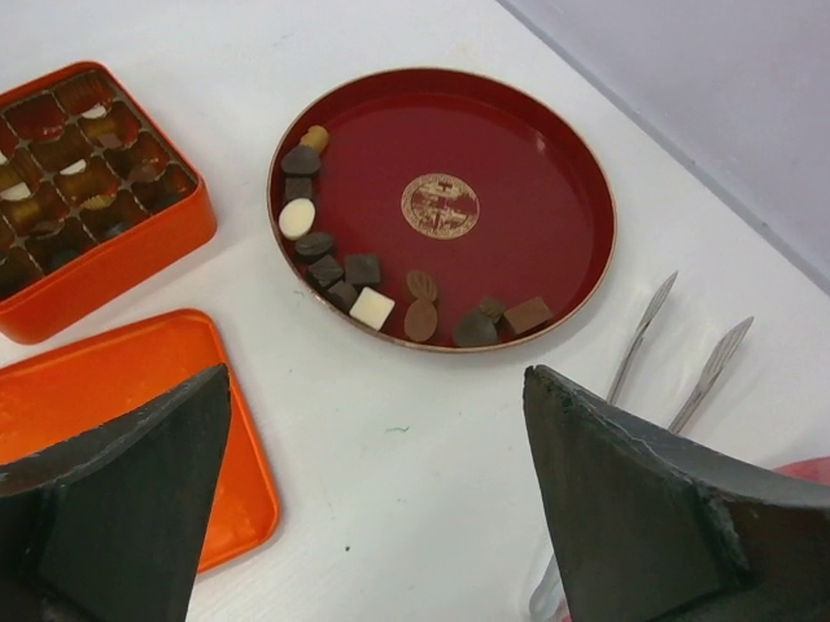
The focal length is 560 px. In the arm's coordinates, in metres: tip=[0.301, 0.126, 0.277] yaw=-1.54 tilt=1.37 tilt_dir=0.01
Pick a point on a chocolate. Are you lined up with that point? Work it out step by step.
Chocolate: pixel (531, 314)
Where the gripper would land, going straight down: (342, 515)
Gap right in the image ~ 0.143 m
Gap up in the image ~ 0.150 m
Image right, in the arm's axes = (cos(yaw), sin(yaw)) = (cos(-1.54), sin(-1.54)) = (0.031, -1.000)
Image up, in the arm's axes = (-sin(yaw), cos(yaw)) = (1.000, 0.031)
Move = gap right * image right + gap up * image up = 0.143 * (0.031, -1.000) + 0.150 * (1.000, 0.031) = (0.154, -0.138) m
New position = tip + move = (0.301, 0.126) + (0.154, -0.138) = (0.455, -0.012) m
Length of the move = sqrt(0.154**2 + (-0.138)**2) = 0.207 m
Lined up (within 0.02 m)? 0.207 >= 0.02, so no
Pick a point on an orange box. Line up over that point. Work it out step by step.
Orange box: pixel (53, 158)
Where the gripper would land, going straight down: (342, 515)
Gap right in the image ~ -0.252 m
Gap up in the image ~ 0.274 m
Image right, in the arm's axes = (cos(yaw), sin(yaw)) = (cos(-1.54), sin(-1.54)) = (0.031, -1.000)
Image up, in the arm's axes = (-sin(yaw), cos(yaw)) = (1.000, 0.031)
Move = gap right * image right + gap up * image up = -0.252 * (0.031, -1.000) + 0.274 * (1.000, 0.031) = (0.266, 0.260) m
New position = tip + move = (0.301, 0.126) + (0.266, 0.260) = (0.567, 0.386) m
Length of the move = sqrt(0.266**2 + 0.260**2) = 0.372 m
Lined up already (within 0.02 m)? 0.372 >= 0.02, so no
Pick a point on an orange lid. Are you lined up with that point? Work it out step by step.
Orange lid: pixel (61, 391)
Where the gripper would land, going straight down: (342, 515)
Gap right in the image ~ -0.207 m
Gap up in the image ~ 0.080 m
Image right, in the arm's axes = (cos(yaw), sin(yaw)) = (cos(-1.54), sin(-1.54)) = (0.031, -1.000)
Image up, in the arm's axes = (-sin(yaw), cos(yaw)) = (1.000, 0.031)
Move = gap right * image right + gap up * image up = -0.207 * (0.031, -1.000) + 0.080 * (1.000, 0.031) = (0.074, 0.209) m
New position = tip + move = (0.301, 0.126) + (0.074, 0.209) = (0.375, 0.335) m
Length of the move = sqrt(0.074**2 + 0.209**2) = 0.222 m
Lined up (within 0.02 m)? 0.222 >= 0.02, so no
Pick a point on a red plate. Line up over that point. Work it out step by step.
Red plate: pixel (446, 141)
Where the gripper would land, going straight down: (342, 515)
Gap right in the image ~ 0.087 m
Gap up in the image ~ 0.339 m
Image right, in the arm's axes = (cos(yaw), sin(yaw)) = (cos(-1.54), sin(-1.54)) = (0.031, -1.000)
Image up, in the arm's axes = (-sin(yaw), cos(yaw)) = (1.000, 0.031)
Move = gap right * image right + gap up * image up = 0.087 * (0.031, -1.000) + 0.339 * (1.000, 0.031) = (0.342, -0.076) m
New position = tip + move = (0.301, 0.126) + (0.342, -0.076) = (0.643, 0.050) m
Length of the move = sqrt(0.342**2 + (-0.076)**2) = 0.350 m
Lined up already (within 0.02 m)? 0.350 >= 0.02, so no
